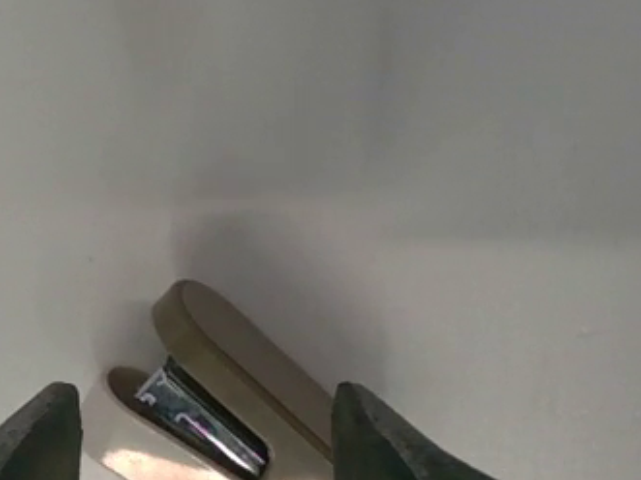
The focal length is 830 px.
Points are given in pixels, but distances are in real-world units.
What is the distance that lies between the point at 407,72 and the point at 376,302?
0.162 ft

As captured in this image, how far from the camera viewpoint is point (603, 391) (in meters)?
0.189

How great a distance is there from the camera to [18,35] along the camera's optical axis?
0.178m

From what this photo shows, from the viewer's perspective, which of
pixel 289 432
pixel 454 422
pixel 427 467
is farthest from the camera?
pixel 454 422

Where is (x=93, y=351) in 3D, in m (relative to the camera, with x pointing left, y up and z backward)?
(0.054, -0.027, -0.193)

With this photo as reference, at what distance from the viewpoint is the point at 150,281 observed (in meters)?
0.188

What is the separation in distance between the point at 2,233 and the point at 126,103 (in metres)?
0.043

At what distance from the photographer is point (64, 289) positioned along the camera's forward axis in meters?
0.190

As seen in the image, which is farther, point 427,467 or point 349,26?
point 349,26

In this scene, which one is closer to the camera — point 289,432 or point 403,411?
point 289,432

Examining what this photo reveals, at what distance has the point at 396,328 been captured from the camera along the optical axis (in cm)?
18.8

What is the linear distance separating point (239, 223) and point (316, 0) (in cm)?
4.9

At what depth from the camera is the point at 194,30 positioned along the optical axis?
17.6cm

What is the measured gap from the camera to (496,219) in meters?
0.182

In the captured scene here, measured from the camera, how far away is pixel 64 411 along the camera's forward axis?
122mm

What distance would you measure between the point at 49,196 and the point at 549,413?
122 mm

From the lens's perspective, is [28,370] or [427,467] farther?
[28,370]

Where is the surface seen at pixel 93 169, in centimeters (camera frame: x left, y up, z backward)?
(5.1, 1.6, -18.3)

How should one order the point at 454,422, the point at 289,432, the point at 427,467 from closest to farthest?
the point at 427,467, the point at 289,432, the point at 454,422

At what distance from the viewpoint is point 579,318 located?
0.609 ft

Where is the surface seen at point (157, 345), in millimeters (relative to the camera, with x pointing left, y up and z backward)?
(38, -25, -191)

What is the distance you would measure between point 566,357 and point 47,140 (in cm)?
12.4
